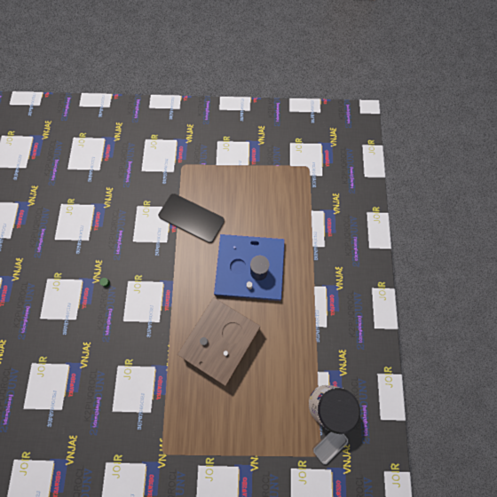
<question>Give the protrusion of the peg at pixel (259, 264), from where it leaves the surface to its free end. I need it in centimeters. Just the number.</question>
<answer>6.5</answer>
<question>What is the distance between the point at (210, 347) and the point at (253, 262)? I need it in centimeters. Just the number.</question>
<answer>18.3</answer>
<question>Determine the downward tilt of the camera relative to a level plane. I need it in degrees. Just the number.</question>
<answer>73</answer>
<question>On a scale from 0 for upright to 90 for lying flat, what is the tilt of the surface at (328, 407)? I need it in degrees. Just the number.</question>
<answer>90</answer>
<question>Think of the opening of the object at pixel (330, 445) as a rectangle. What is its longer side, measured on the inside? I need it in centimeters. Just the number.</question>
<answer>6.1</answer>
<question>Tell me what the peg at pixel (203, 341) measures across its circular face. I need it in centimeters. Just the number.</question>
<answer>1.4</answer>
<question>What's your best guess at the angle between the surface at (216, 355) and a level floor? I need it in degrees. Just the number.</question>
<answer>0</answer>
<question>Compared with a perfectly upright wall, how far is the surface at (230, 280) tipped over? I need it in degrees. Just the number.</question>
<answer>90</answer>
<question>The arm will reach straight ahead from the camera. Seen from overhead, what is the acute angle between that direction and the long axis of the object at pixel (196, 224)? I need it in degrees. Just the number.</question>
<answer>63</answer>
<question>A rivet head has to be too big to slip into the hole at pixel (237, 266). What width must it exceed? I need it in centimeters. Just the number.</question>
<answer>3.5</answer>
